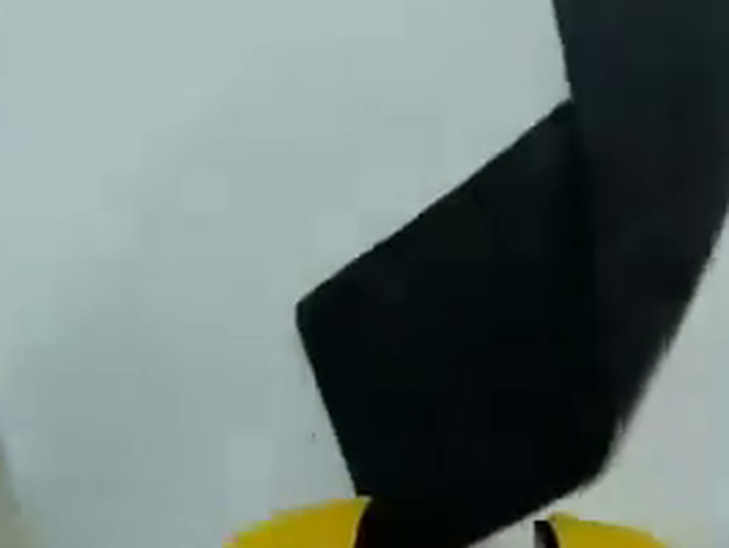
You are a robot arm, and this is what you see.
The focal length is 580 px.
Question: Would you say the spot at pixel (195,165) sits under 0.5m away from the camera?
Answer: yes

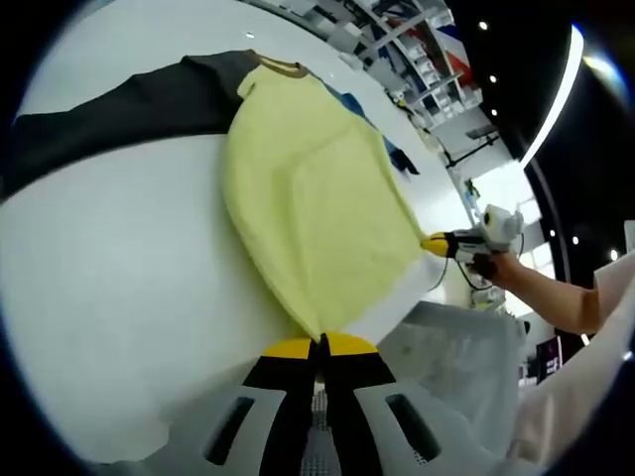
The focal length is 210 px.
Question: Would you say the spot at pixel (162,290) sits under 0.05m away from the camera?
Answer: no

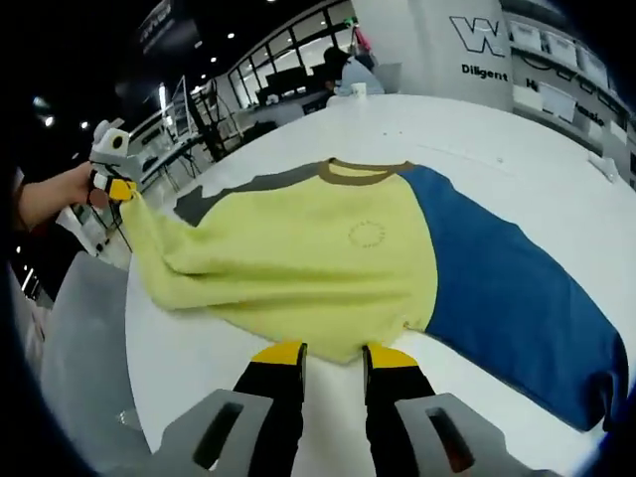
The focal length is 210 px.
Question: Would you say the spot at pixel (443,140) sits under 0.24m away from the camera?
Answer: no

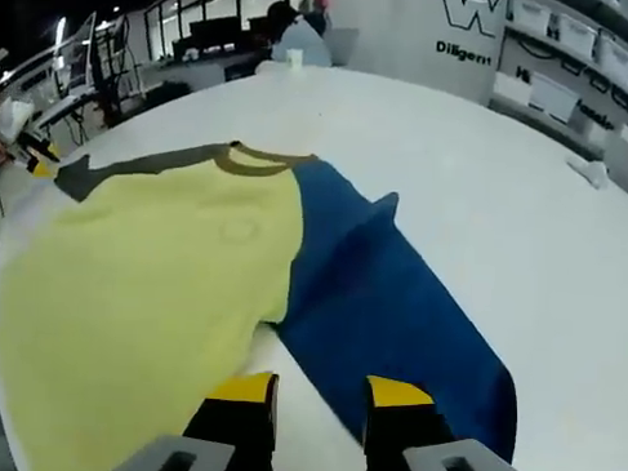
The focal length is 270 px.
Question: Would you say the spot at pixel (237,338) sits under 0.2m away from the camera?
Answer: yes

